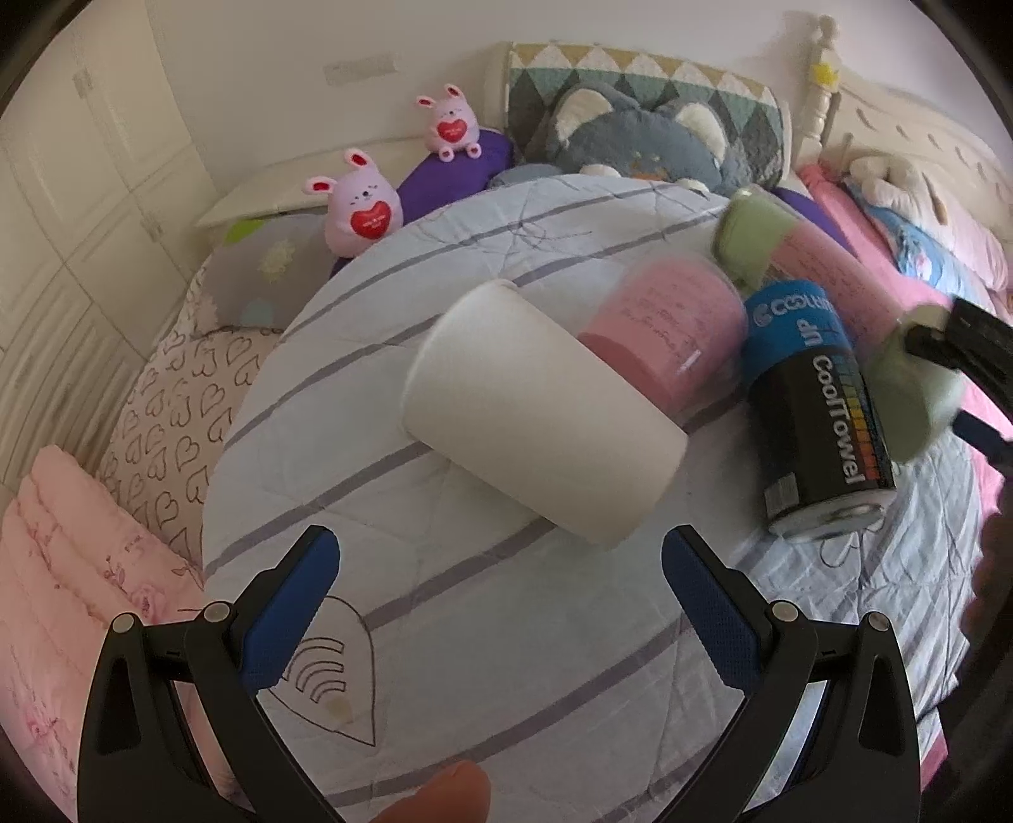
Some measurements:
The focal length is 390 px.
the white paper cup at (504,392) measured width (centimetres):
5.7
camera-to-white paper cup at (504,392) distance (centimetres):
11.8
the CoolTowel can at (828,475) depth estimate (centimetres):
10.1
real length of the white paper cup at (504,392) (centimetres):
8.7
